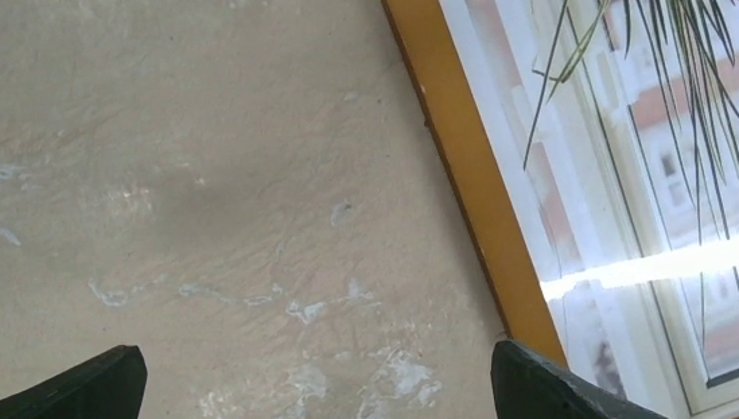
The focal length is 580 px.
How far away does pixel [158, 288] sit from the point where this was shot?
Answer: 9.9 in.
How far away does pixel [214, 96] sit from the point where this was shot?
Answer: 9.8 in.
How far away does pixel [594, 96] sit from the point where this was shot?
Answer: 11.3 in.
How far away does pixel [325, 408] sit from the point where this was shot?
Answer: 10.8 in.
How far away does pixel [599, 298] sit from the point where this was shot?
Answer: 11.7 in.
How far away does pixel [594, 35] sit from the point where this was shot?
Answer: 11.2 in.
